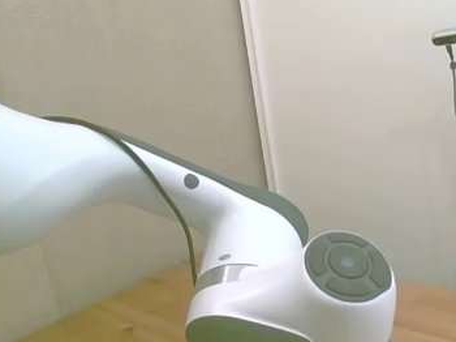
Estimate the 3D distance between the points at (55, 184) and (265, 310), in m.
0.18
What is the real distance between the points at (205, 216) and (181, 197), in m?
0.03
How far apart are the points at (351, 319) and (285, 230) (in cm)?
12.1
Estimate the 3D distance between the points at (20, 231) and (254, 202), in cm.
20.5
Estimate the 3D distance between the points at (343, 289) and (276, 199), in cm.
14.5
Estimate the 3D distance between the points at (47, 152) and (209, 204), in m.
0.16
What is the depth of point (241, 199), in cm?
48.9
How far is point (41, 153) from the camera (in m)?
0.35
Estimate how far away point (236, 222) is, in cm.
47.7
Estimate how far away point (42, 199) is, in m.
0.35
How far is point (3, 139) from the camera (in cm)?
33.8
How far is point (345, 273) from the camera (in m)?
0.39
